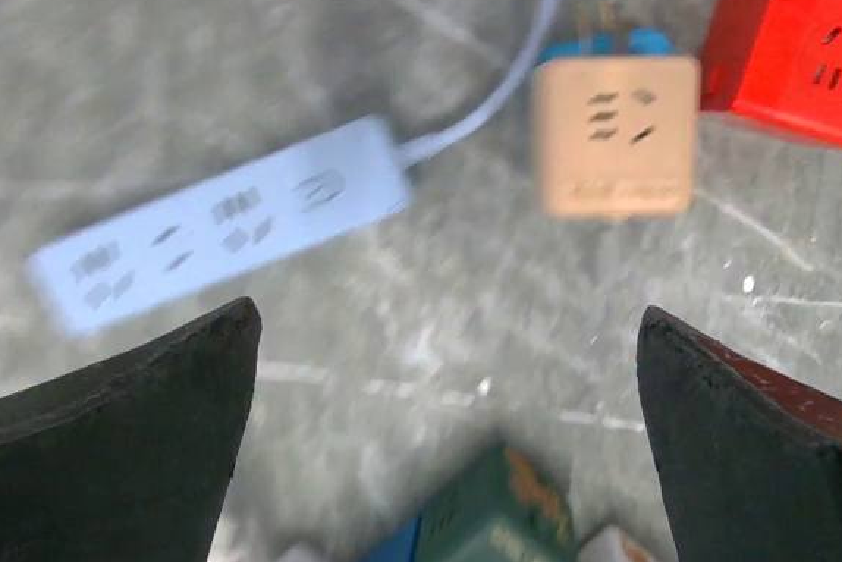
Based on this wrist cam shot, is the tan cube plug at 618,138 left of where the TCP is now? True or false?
false
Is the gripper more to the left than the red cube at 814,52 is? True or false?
true
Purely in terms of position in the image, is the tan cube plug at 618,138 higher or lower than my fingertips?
higher
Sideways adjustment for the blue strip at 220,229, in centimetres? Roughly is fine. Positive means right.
-11
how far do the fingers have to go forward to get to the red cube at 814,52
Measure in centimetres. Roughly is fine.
12
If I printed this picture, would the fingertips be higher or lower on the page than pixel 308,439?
higher
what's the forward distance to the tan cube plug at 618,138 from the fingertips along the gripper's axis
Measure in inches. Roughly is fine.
4
